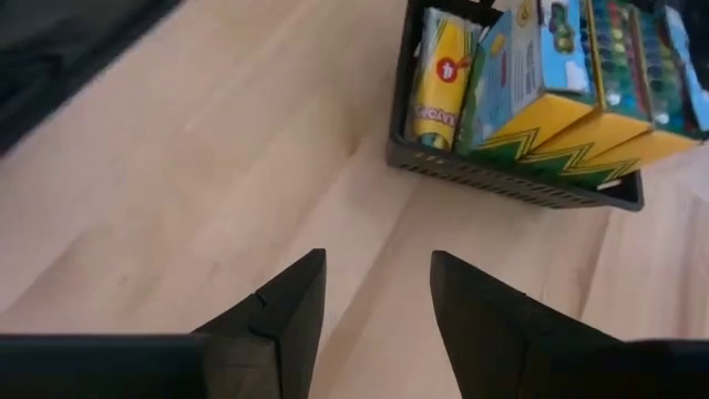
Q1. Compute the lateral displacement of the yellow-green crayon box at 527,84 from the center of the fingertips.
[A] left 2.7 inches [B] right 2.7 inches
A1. B

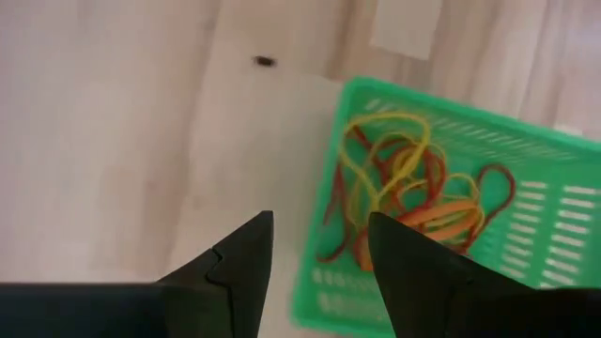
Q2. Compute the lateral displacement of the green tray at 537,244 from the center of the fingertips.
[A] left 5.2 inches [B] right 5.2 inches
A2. B

